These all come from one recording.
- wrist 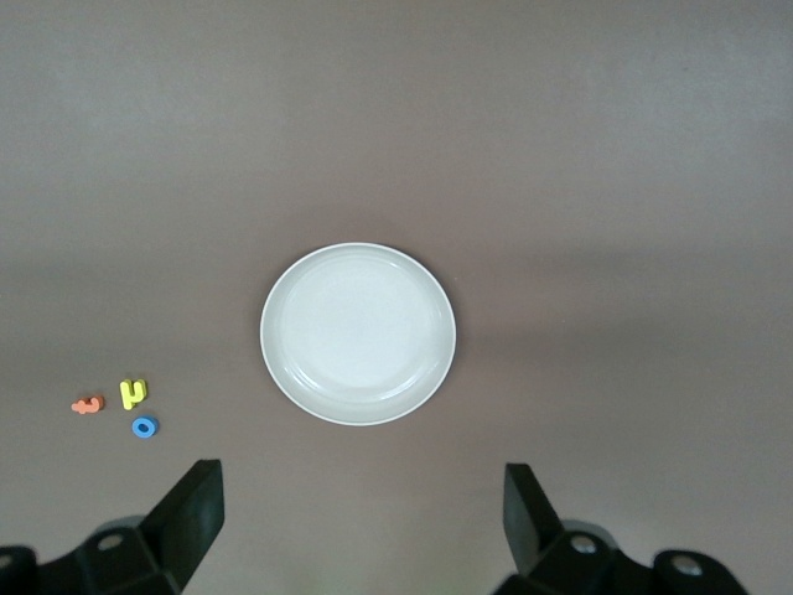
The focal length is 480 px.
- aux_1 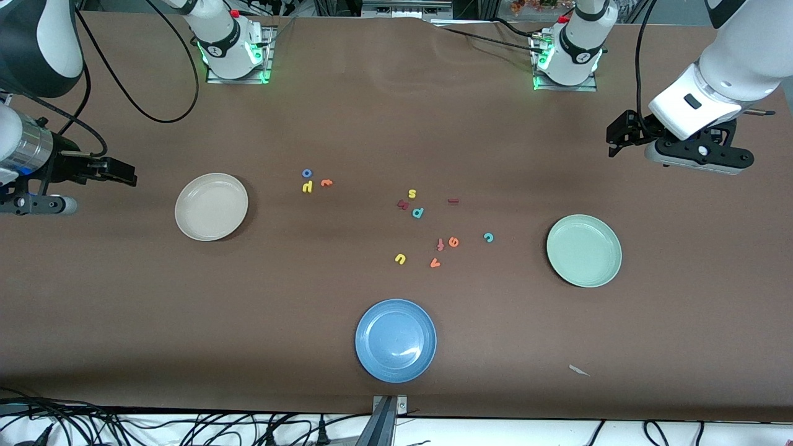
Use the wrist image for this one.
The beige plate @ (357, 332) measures 20 centimeters across.
